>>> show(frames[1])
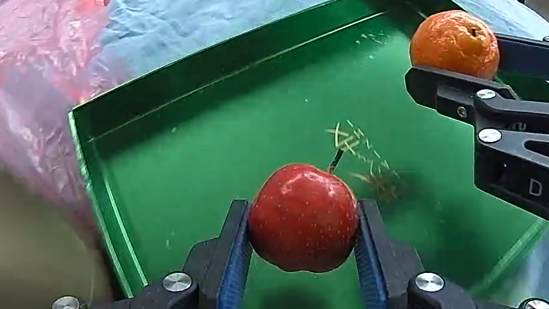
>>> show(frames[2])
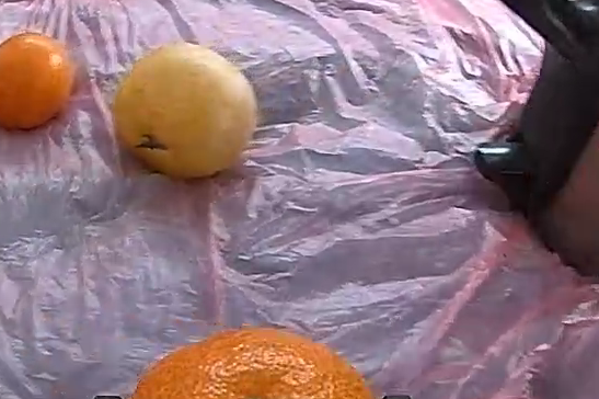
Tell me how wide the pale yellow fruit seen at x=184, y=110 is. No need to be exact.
about 51 mm
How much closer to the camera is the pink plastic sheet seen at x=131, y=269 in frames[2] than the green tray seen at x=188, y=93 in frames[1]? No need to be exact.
47 mm
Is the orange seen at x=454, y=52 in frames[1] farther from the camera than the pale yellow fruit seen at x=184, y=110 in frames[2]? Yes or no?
no
